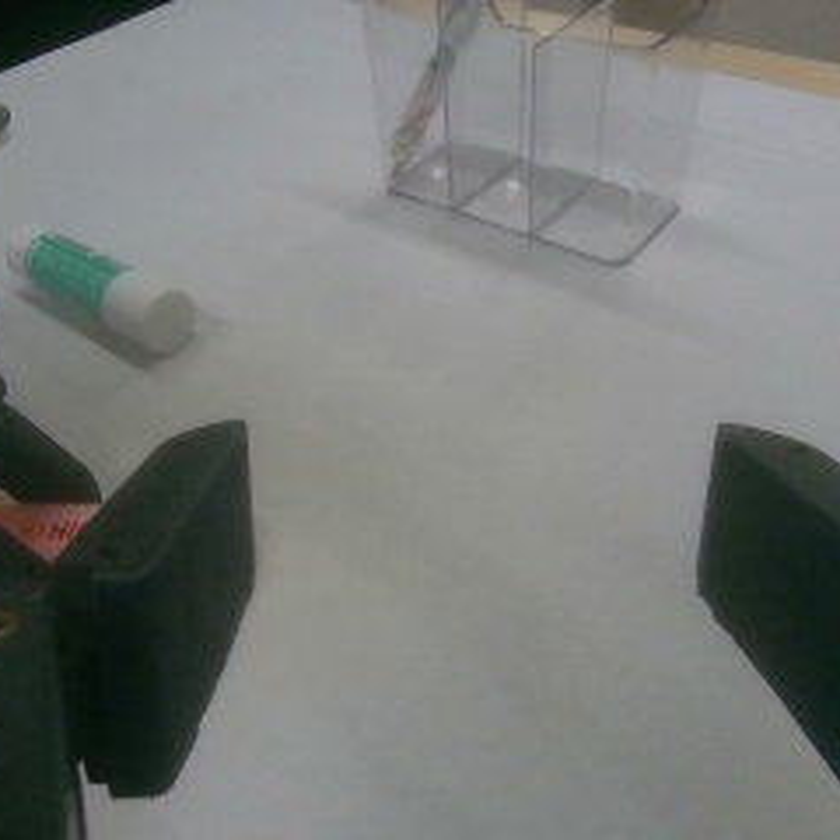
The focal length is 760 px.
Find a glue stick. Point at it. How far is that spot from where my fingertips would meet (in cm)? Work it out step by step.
Where the fingertips would meet: pixel (468, 464), depth ≈ 11.2 cm
Glue stick: pixel (138, 306), depth ≈ 28.0 cm
Forward = object depth - fingertip depth = 28.0 - 11.2 = 16.8 cm
Right of the fingertips ≈ -10.8 cm
Down from the fingertips ≈ -4.8 cm
Distance = √(forward² + right² + down²) = √(16.8² + (-10.8)² + (-4.8)²) = 20.5 cm
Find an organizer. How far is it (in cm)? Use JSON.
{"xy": [537, 92], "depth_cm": 27.9}
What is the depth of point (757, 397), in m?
0.253
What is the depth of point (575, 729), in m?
0.182
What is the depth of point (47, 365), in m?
0.296
